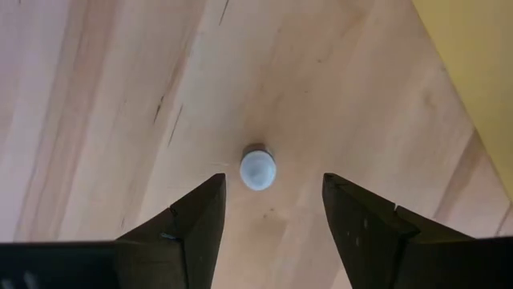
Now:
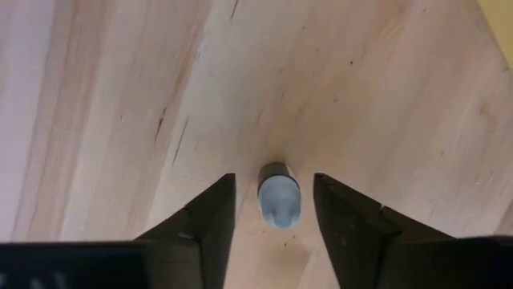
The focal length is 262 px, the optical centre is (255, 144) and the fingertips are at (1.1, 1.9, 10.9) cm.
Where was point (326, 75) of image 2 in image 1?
[299, 70]
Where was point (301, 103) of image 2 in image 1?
[278, 94]
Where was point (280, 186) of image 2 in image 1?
[258, 159]
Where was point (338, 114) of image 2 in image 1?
[308, 104]
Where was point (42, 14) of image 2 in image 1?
[59, 14]
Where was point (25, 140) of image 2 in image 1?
[38, 122]
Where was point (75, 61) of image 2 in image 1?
[86, 54]
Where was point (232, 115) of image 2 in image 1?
[220, 103]
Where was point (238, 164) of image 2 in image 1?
[224, 146]
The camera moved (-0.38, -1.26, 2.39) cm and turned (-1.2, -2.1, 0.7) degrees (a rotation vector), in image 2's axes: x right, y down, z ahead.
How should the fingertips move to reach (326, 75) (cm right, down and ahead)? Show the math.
Match in image 1: (299, 70)
Lens distortion: small
Without the rotation = (299, 70) rotated by (1.2, 2.1, -0.7) degrees = (308, 63)
Shift in x = 308 − 326 = -18 px
Pixels from centre = 308 − 255 = 53 px
Depth = (focal length × move right − pixels from centre × move ahead) ÷ shift = (262 × (-0.38) − 53 × 2.39) ÷ (-18) = (-99.56 − 126.67) ÷ (-18) = -226.23 ÷ (-18) = 12.6 cm
Right of the camera = (x − centre x) × depth ÷ focal length = (326 − 255) × 12.6 ÷ 262 = 3.4 cm
Down from the camera = (y − centre y) × depth ÷ focal length = (75 − 144) × 12.6 ÷ 262 = -3.3 cm
From the fingertips = (right, down, depth) − fingertips = (3.4, -3.3, 12.6) − (1.1, 1.9, 10.9) = (2.3, -5.2, 1.7) cm
Between the fingers? no
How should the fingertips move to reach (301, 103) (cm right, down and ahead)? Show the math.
Match in image 1: (278, 94)
Lens distortion: small
Without the rotation = (278, 94) rotated by (1.2, 2.1, -0.7) degrees = (287, 88)
Shift in y = 88 − 103 = -15 px
Pixels from centre = 88 − 144 = -56 px
Depth = (focal length × move down − pixels from centre × move ahead) ÷ shift = (262 × (-1.26) − (-56) × 2.39) ÷ (-15) = (-330.12 − (-133.84)) ÷ (-15) = -196.28 ÷ (-15) = 13.1 cm
Right of the camera = (x − centre x) × depth ÷ focal length = (301 − 255) × 13.1 ÷ 262 = 2.3 cm
Down from the camera = (y − centre y) × depth ÷ focal length = (103 − 144) × 13.1 ÷ 262 = -2.1 cm
From the fingertips = (right, down, depth) − fingertips = (2.3, -2.1, 13.1) − (1.1, 1.9, 10.9) = (1.2, -4.0, 2.2) cm
Between the fingers? no
